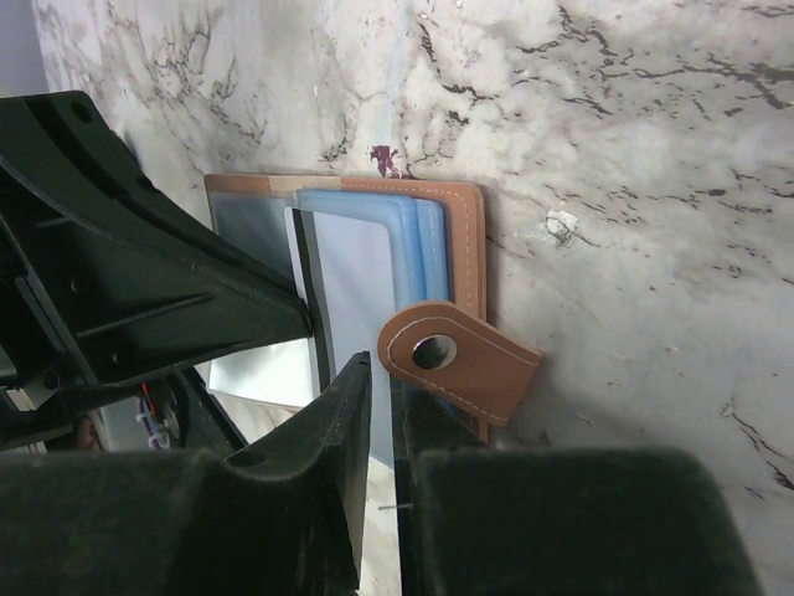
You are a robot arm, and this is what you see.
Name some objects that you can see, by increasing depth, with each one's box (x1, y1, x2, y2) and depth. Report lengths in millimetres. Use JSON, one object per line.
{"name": "brown leather wallet", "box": [205, 174, 486, 320], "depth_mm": 121}
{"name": "brown leather wallet", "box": [377, 302, 542, 427], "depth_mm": 122}
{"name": "white card", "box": [285, 209, 396, 466], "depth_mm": 153}

